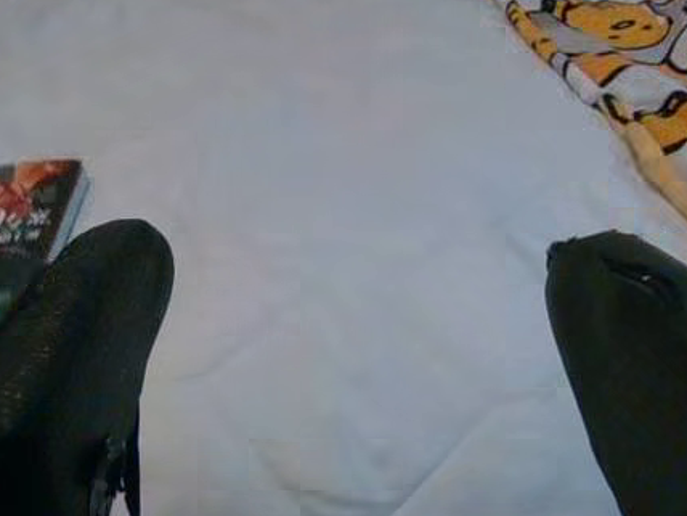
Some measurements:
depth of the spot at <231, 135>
About 54.9 centimeters.
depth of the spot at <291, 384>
About 36.1 centimeters.
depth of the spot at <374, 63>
About 64.2 centimeters.
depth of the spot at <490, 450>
About 34.4 centimeters.
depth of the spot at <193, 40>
About 70.3 centimeters.
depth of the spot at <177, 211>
About 47.2 centimeters.
